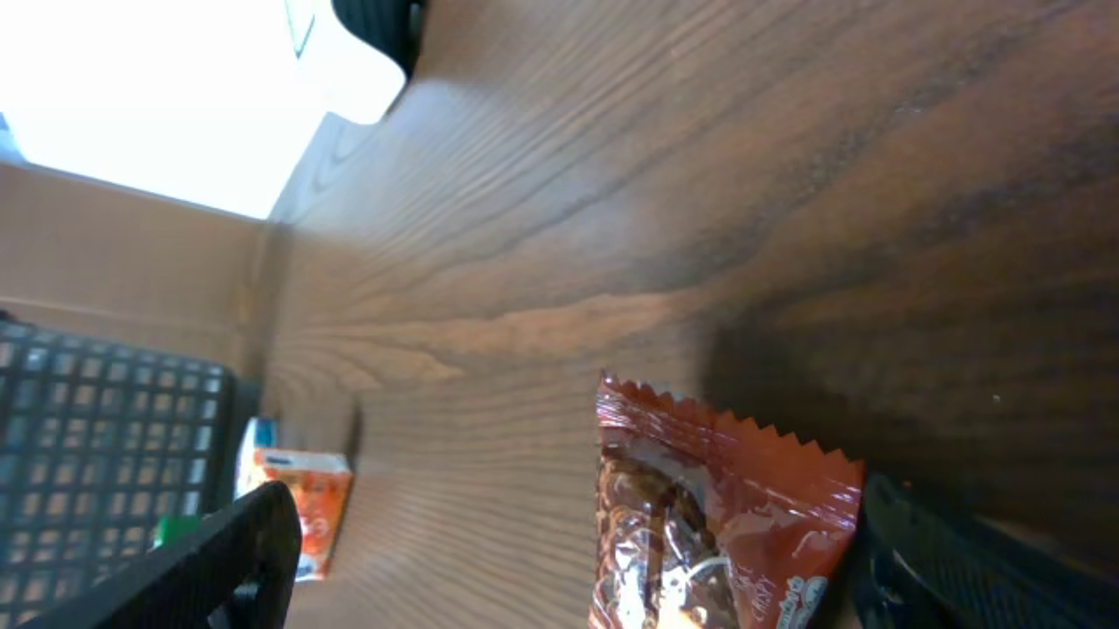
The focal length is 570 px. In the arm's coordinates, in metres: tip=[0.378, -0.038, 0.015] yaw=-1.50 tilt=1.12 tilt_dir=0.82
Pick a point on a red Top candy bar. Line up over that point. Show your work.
Red Top candy bar: at (726, 523)
Spot straight below the gripper: (620, 517)
Gap right in the picture ≈ 0.017 m
Gap up in the picture ≈ 0.000 m
Picture right, in the arm's axes = (cos(yaw), sin(yaw)) = (cos(-1.50), sin(-1.50)) = (0.071, -0.997)
Picture up, in the arm's axes = (-sin(yaw), cos(yaw)) = (0.997, 0.071)
Move = gap right × picture right + gap up × picture up = 0.017 × (0.071, -0.997) + 0.000 × (0.997, 0.071) = (0.001, -0.017) m
New position = tip + move = (0.378, -0.038) + (0.001, -0.017) = (0.379, -0.055) m
Length of the move = √(0.001² + (-0.017)²) = 0.017 m
Lined up already (within 0.02 m)? 0.017 < 0.02, so yes
